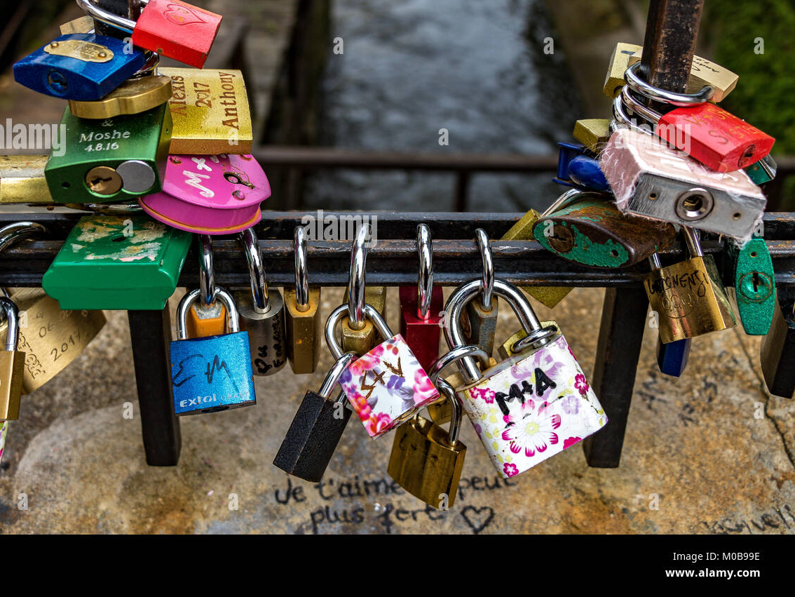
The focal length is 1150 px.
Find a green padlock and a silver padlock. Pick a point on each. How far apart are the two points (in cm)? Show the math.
Green padlock: pixel (117, 263), depth ≈ 43.3 cm
Silver padlock: pixel (260, 311), depth ≈ 47.5 cm
Gap across the image ≈ 5.5 cm
Depth gap = 47.5 - 43.3 = 4.2 cm
Straight-line distance = √(gap across the image² + depth gap²) = √(5.5² + 4.2²) = 6.9 cm
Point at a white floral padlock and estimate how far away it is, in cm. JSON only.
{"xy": [524, 389], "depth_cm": 45.0}
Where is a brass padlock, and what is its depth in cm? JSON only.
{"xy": [303, 314], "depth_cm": 46.6}
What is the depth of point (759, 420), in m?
0.61
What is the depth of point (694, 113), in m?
0.43
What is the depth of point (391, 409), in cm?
44.3
